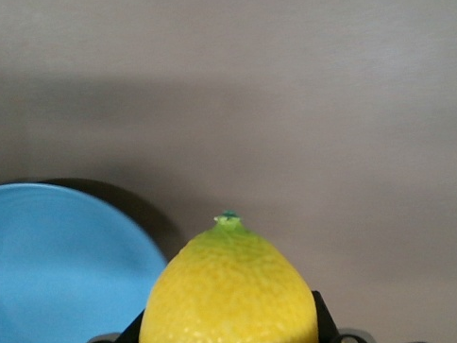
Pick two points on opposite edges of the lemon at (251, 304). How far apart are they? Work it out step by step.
Actual span ≈ 5.1 cm
Edge pixels: (147, 304), (313, 304)
Apparent span = 313 - 147 = 166 px
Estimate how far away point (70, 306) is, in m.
0.29
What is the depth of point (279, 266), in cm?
11.3
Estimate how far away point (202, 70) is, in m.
0.26
